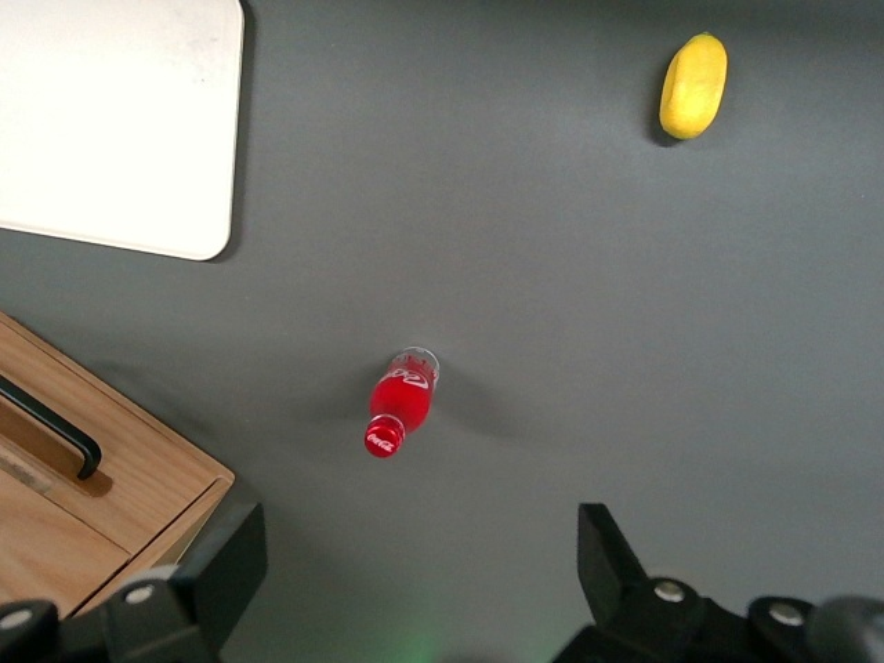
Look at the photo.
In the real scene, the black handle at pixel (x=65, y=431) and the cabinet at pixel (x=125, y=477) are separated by 72 millimetres, point to point.
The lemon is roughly 53 millimetres across.
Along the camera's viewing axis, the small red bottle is 440 millimetres out.
